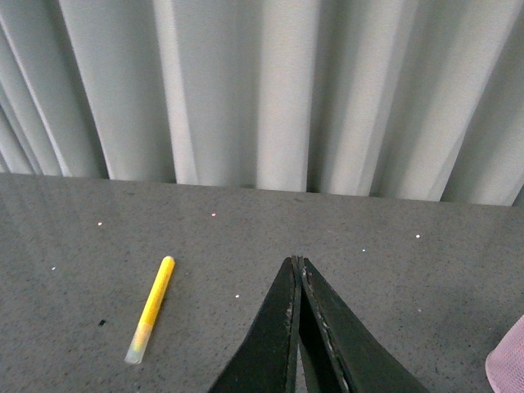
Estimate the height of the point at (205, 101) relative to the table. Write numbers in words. Sixteen centimetres.
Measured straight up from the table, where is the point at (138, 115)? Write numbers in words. Twelve centimetres.
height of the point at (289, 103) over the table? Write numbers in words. Sixteen centimetres.
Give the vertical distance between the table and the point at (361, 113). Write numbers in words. Fifteen centimetres.
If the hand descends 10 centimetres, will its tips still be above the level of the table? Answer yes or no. Yes.
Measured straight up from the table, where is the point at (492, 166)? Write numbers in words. Eight centimetres.
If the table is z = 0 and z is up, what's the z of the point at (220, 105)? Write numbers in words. Fifteen centimetres.
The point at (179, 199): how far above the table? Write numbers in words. Zero centimetres.
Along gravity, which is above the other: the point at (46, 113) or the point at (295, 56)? The point at (295, 56).
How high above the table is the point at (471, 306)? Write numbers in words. Zero centimetres.
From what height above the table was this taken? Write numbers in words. Thirty centimetres.
